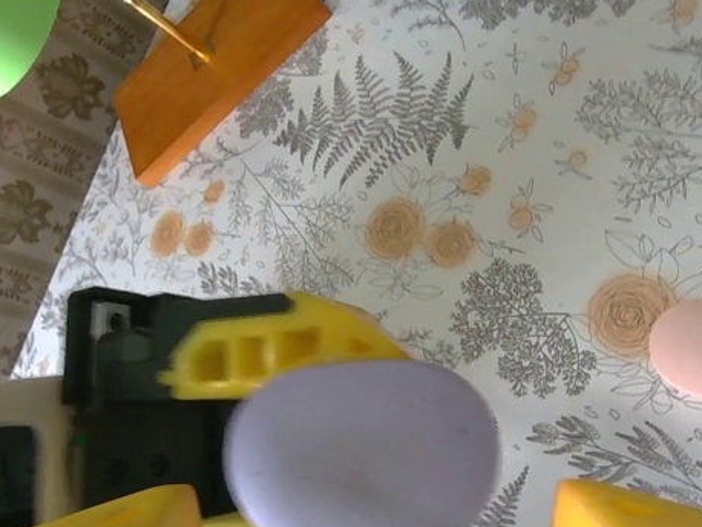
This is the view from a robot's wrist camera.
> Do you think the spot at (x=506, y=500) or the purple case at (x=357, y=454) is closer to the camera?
the purple case at (x=357, y=454)
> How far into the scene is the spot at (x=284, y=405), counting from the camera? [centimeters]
13.1 centimetres
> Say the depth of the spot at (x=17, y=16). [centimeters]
30.3 centimetres
